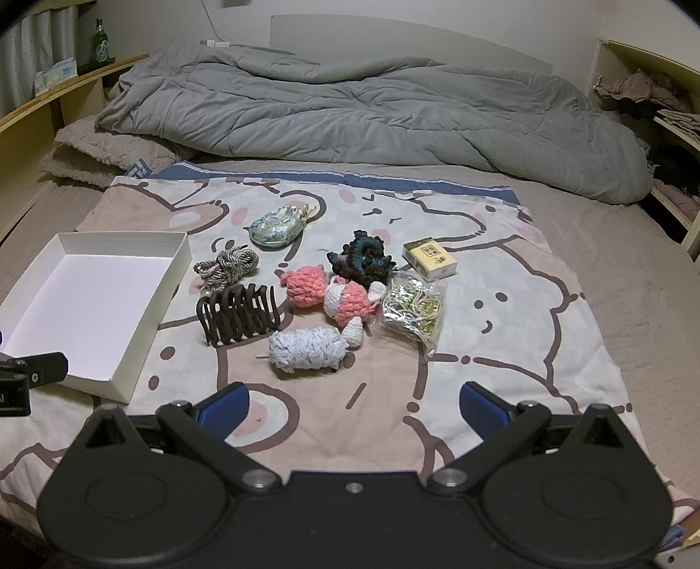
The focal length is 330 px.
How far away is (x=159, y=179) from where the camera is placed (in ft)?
1.898

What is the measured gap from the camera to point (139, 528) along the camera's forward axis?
0.113 ft

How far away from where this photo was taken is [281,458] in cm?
27.2

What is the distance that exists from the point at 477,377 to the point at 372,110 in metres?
0.755

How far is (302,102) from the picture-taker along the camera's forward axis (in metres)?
0.759

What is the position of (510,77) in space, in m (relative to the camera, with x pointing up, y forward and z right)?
(0.778, 0.829, 0.525)

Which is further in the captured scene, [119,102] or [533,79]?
[533,79]

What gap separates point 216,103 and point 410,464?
87.5 cm

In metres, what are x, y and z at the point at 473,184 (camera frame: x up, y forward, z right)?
(0.287, 0.715, 0.279)

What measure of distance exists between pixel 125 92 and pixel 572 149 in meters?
1.264

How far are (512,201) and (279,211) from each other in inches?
20.14

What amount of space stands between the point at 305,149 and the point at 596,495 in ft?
2.700

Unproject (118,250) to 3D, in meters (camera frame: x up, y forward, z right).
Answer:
(0.090, 0.438, -0.403)

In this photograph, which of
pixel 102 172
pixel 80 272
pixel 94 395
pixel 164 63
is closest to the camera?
pixel 94 395

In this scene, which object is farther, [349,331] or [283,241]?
[283,241]

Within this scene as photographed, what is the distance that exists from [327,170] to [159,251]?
1.343 feet

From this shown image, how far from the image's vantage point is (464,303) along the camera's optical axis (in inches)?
16.89

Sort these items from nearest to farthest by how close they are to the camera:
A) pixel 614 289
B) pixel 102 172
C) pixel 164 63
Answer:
1. pixel 614 289
2. pixel 102 172
3. pixel 164 63

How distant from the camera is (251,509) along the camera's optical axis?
1.79 inches

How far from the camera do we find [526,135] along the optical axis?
0.769m

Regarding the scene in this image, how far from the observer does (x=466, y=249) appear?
20.16 inches

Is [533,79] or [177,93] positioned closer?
[177,93]

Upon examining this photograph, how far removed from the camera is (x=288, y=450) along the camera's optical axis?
27.8 cm
